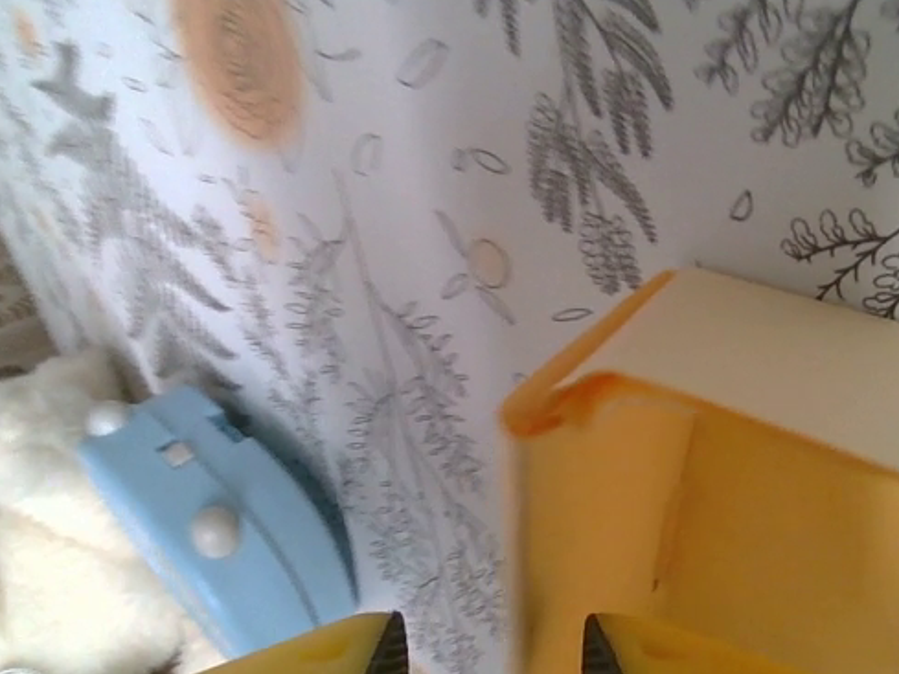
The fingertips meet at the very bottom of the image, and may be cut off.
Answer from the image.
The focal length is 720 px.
sideways alignment to the plush dog at <15, 568> ... Left: 17.4 centimetres.
the plush dog at <15, 568> z-depth ... 26.1 centimetres.
